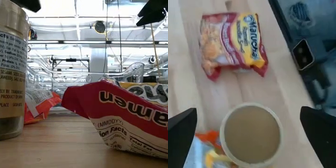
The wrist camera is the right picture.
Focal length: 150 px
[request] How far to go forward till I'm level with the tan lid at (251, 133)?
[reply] Still 0.4 in.
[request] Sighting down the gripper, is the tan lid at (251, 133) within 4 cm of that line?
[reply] yes
